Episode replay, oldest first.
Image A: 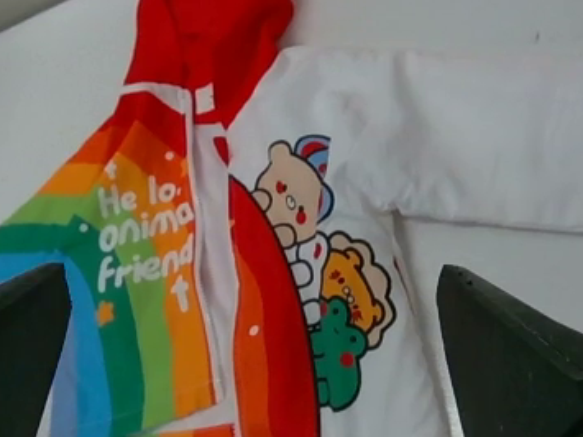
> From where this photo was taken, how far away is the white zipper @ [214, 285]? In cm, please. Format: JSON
{"answer_cm": 56.6}
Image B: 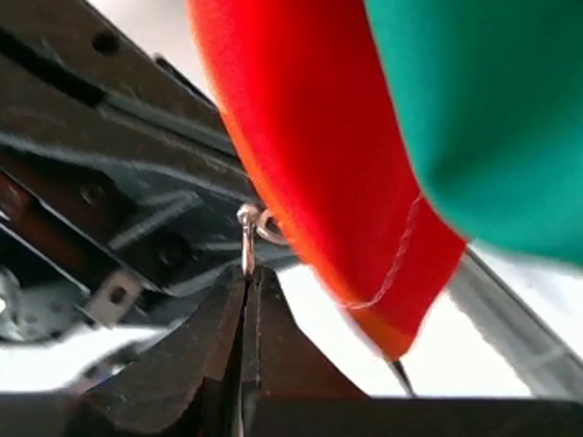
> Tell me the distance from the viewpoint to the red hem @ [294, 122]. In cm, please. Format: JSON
{"answer_cm": 8.4}
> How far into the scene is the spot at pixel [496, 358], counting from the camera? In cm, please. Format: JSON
{"answer_cm": 24.8}
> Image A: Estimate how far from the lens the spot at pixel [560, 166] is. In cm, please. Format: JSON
{"answer_cm": 44.3}
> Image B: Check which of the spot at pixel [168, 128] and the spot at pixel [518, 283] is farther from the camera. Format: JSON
{"answer": "spot at pixel [518, 283]"}
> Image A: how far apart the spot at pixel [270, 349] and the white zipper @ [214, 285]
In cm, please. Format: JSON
{"answer_cm": 9.2}
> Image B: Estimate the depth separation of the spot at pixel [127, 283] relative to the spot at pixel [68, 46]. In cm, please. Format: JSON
{"answer_cm": 3.0}
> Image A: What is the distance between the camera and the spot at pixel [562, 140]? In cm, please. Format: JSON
{"answer_cm": 45.1}
